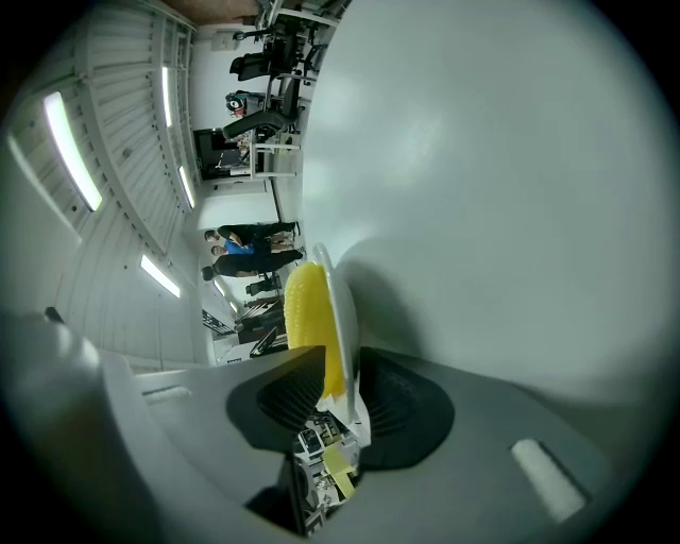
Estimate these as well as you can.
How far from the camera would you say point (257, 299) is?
516.7 centimetres
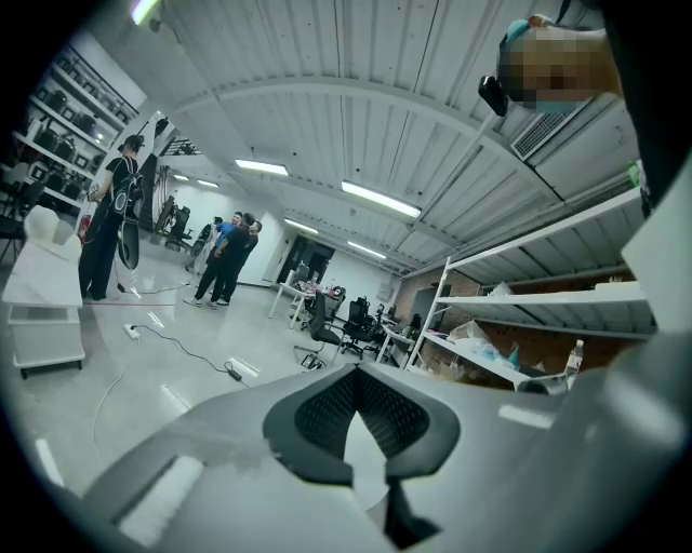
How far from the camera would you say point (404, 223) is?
269.9 centimetres
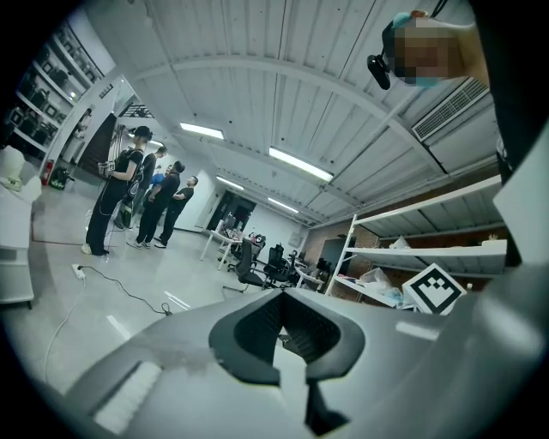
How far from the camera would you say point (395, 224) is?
120.2 centimetres
